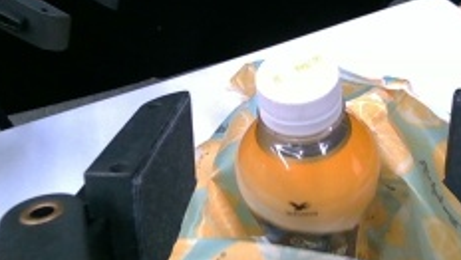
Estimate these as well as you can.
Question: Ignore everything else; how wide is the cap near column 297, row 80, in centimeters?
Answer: My estimate is 2.8 cm.

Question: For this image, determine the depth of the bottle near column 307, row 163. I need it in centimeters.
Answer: The bottle near column 307, row 163 sits about 15.2 cm away.

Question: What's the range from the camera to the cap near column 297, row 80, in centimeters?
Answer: Around 14.7 cm.

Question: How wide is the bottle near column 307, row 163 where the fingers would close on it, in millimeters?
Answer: That'd be about 53 mm.

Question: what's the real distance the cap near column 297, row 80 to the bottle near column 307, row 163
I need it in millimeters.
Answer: I'd say 30 mm.

